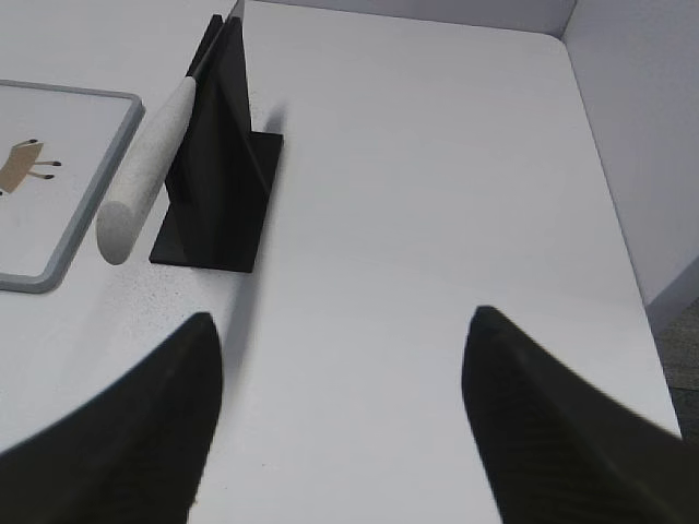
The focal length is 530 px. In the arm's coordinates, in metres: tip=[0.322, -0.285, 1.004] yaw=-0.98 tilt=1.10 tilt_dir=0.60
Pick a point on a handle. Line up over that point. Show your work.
Handle: at (147, 168)
Going straight down, the gripper lands: below the image
Gap right in the image ≈ -0.099 m
Gap up in the image ≈ 0.143 m
Image right, in the arm's axes = (cos(yaw), sin(yaw)) = (cos(-0.98), sin(-0.98)) = (0.557, -0.830)
Image up, in the arm's axes = (-sin(yaw), cos(yaw)) = (0.830, 0.557)
Move = gap right × image right + gap up × image up = -0.099 × (0.557, -0.830) + 0.143 × (0.830, 0.557) = (0.064, 0.162) m
New position = tip + move = (0.322, -0.285) + (0.064, 0.162) = (0.386, -0.123) m
Distance to move = √(0.064² + 0.162²) = 0.174 m
Already lined up (within 0.02 m)? 0.174 ≥ 0.02, so no
